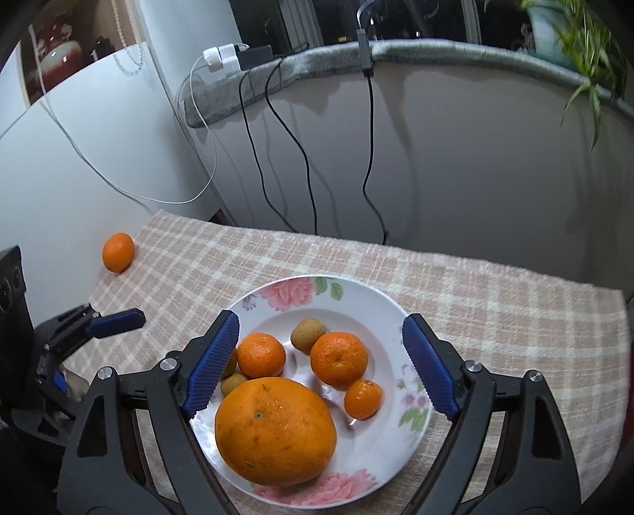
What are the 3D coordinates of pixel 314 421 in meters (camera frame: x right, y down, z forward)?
(-0.002, 0.091, 0.106)

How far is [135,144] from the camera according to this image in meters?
0.376

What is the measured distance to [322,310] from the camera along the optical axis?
0.634ft

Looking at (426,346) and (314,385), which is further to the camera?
(314,385)

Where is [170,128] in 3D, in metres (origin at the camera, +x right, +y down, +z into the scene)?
(-0.349, -0.286, 0.445)

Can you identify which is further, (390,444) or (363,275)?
(363,275)

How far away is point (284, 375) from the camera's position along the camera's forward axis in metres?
0.175

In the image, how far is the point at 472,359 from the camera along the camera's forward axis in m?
0.149

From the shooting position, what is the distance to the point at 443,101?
0.248 meters

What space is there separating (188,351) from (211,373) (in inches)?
0.50

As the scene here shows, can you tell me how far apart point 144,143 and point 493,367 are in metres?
0.666

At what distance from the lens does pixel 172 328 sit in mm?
235

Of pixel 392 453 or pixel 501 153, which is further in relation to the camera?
pixel 501 153

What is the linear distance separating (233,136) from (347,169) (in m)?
0.250

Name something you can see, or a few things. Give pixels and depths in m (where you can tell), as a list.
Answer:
- lone tangerine (118,252): 0.324 m
- padded ledge (455,49)
- checked cloth (495,300): 0.174 m

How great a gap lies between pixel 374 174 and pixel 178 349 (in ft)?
1.249

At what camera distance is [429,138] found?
0.983 feet

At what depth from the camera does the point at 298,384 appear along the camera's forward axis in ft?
0.436
